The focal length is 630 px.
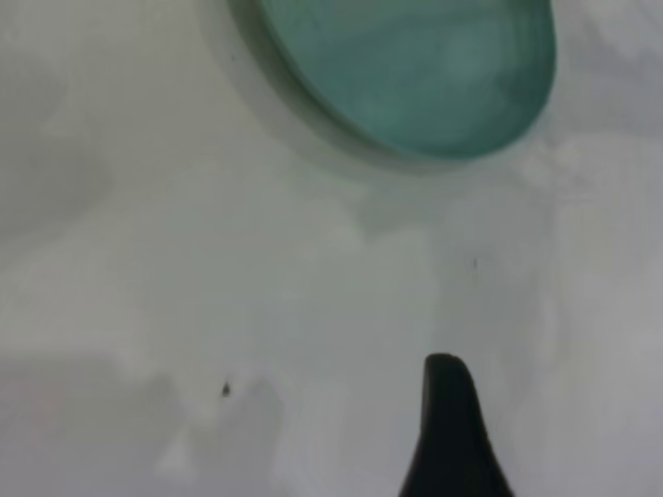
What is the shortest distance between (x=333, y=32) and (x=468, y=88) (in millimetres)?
90

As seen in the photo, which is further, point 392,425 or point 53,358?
point 392,425

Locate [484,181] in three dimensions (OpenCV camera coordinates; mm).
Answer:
(84, -43, 368)

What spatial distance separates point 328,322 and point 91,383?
106 mm

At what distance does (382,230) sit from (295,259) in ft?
0.175

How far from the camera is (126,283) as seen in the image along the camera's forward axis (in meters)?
0.256

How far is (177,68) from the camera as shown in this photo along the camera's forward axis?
28.6 cm

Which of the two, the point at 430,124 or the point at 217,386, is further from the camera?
the point at 430,124

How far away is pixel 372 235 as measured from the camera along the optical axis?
32.0 centimetres

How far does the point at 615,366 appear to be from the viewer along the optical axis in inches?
15.46

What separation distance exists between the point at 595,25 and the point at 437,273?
243 millimetres

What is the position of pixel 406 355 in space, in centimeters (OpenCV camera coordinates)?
(3.4, 5.0, 31.6)

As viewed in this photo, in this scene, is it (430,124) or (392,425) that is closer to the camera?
(392,425)

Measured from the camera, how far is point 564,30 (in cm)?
43.2

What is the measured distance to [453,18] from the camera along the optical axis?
1.223ft

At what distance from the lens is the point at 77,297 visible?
24.6 cm

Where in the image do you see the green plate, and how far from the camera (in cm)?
[414,72], 35.1 cm

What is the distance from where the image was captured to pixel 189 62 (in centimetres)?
28.9
